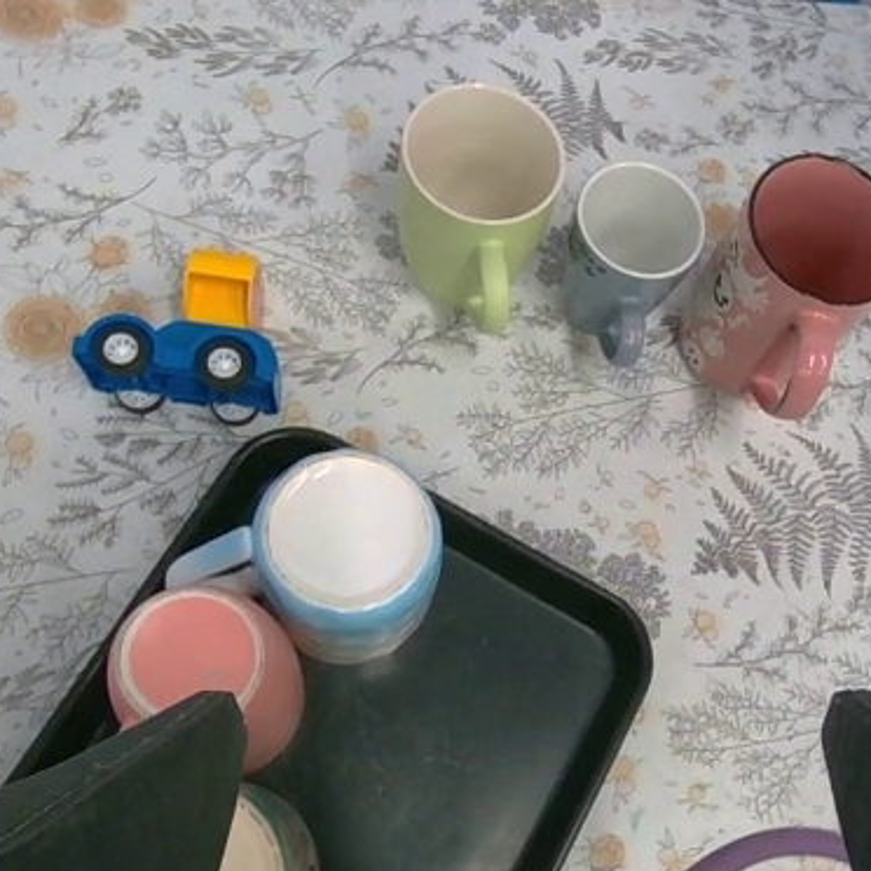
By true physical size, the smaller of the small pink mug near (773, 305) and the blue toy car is the blue toy car.
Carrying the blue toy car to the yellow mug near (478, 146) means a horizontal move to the right in the frame.
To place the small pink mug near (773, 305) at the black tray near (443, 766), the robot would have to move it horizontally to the left in the image.
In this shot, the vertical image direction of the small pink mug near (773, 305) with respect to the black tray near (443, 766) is up.
